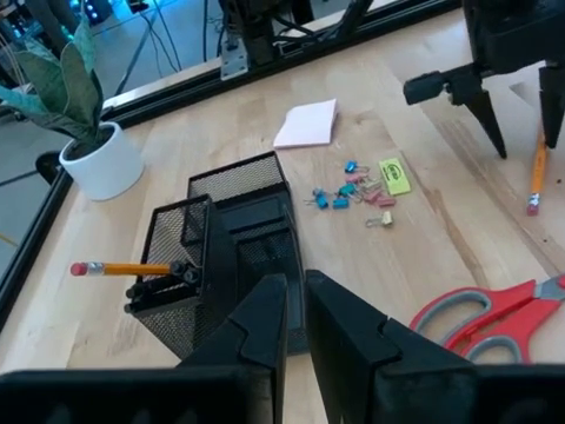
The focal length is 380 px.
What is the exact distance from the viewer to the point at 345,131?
1.580ft

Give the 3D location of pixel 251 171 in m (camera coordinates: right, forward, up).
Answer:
(-0.034, 0.408, 0.043)

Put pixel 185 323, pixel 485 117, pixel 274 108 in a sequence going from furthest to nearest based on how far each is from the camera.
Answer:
pixel 274 108
pixel 485 117
pixel 185 323

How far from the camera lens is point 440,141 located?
0.42m

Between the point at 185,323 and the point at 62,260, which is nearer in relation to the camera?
the point at 185,323

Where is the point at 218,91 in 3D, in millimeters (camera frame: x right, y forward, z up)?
(-114, 669, 213)

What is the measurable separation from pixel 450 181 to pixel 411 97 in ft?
0.31

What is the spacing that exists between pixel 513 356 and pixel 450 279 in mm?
68

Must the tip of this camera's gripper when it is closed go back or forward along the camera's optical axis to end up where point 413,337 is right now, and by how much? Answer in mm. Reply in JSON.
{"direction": "back", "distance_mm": 41}

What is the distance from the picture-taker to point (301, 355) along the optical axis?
29.3 cm

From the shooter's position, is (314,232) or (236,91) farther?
(236,91)

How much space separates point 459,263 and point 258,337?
0.929ft

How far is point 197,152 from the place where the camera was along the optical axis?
1.820 feet

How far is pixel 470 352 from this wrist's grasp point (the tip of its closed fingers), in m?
0.20

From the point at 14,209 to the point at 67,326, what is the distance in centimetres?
257.3

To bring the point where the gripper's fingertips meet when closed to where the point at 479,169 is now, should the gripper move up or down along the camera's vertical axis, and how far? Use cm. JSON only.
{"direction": "up", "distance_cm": 6.1}

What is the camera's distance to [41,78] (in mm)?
415

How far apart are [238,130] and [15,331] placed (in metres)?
0.38

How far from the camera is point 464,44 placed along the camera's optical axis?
54.1 centimetres

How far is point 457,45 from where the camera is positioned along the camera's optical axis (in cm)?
54.4

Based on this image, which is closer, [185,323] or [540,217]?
[185,323]

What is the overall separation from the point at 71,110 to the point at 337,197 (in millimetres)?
345

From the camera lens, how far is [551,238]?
0.30 metres

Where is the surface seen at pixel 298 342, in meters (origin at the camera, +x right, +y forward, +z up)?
(0.012, 0.300, -0.102)

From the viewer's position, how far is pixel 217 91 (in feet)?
2.19

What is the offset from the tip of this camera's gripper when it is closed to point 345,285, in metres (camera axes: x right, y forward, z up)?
(0.050, 0.216, -0.042)

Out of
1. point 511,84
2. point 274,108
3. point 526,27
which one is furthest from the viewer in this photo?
point 274,108
